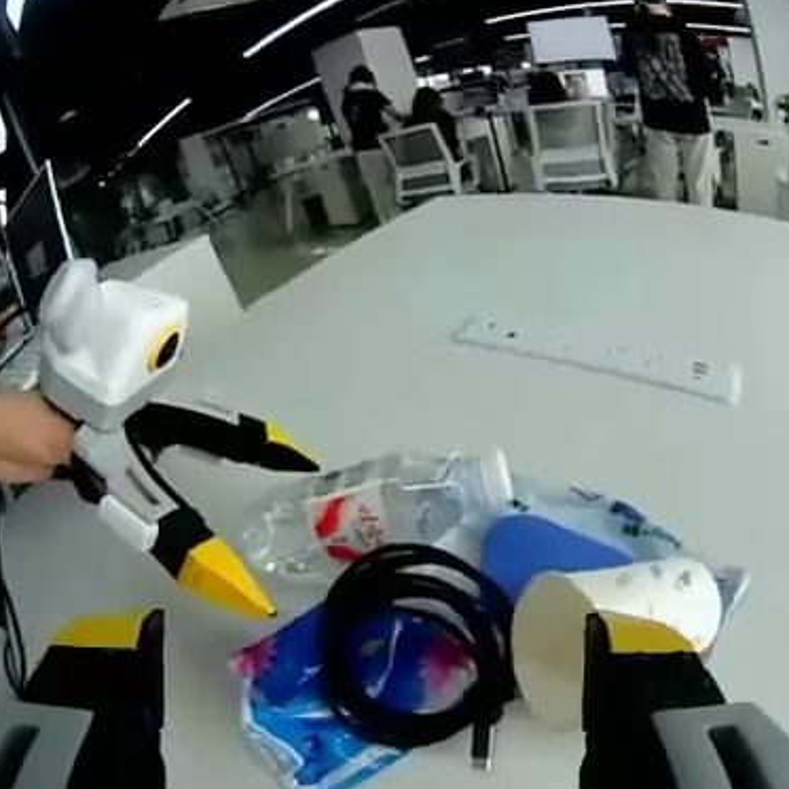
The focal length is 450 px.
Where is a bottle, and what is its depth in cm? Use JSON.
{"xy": [316, 525], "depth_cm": 25.2}
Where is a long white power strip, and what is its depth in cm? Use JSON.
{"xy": [682, 373], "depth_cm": 31.9}
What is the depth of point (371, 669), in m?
0.21
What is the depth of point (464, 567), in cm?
21.7
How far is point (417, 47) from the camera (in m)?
3.87
